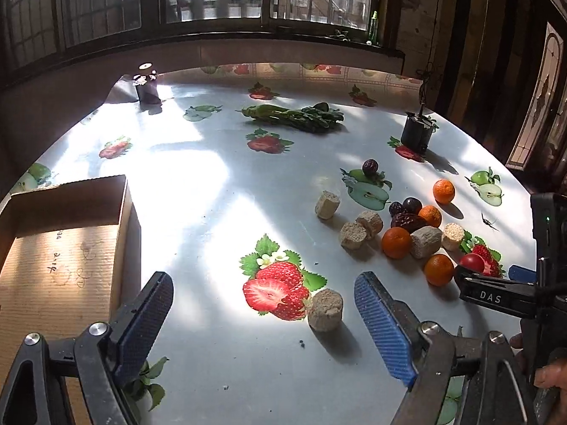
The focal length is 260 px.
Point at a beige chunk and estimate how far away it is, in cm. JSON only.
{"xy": [329, 201], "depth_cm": 27.0}
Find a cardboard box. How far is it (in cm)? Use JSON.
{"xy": [50, 266], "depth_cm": 20.3}
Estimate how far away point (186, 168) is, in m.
0.347
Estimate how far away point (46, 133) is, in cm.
120.2
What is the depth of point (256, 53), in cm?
110.8
